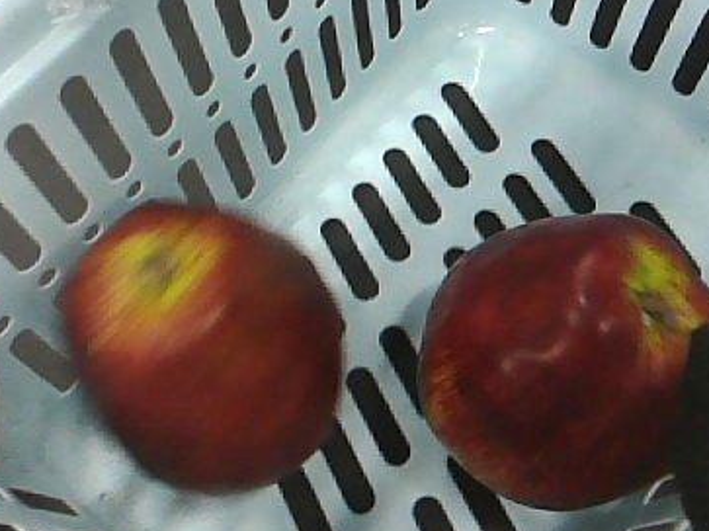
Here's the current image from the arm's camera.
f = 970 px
How much farther forward along the tool axis is the basket than the fingertips?

25.4cm

